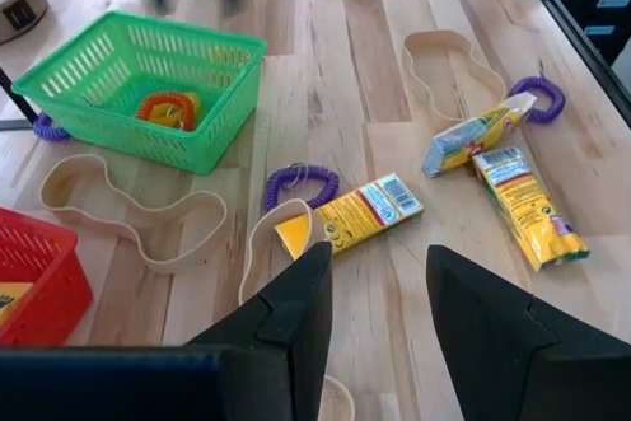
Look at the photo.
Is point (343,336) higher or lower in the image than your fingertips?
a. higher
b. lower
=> b.
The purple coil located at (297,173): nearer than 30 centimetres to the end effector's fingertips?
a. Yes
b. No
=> a.
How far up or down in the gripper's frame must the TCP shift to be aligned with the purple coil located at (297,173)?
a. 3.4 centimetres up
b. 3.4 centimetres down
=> b.
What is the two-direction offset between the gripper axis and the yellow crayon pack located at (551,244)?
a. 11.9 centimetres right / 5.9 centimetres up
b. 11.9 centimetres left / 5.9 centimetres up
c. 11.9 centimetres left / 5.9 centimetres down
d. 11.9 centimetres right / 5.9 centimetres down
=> d.
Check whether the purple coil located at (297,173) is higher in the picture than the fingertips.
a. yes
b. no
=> a.
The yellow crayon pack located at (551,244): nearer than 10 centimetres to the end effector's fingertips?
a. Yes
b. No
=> b.
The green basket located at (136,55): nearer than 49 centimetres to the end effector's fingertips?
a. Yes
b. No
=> a.
